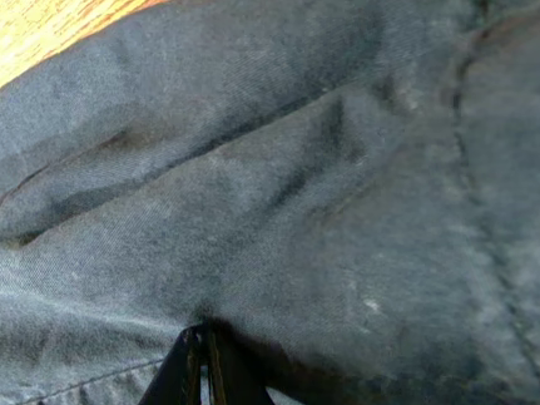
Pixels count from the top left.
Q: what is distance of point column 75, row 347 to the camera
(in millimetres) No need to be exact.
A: 113 millimetres.
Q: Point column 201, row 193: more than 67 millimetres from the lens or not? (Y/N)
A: Y.
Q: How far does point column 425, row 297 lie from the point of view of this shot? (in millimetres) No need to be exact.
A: 80 millimetres.
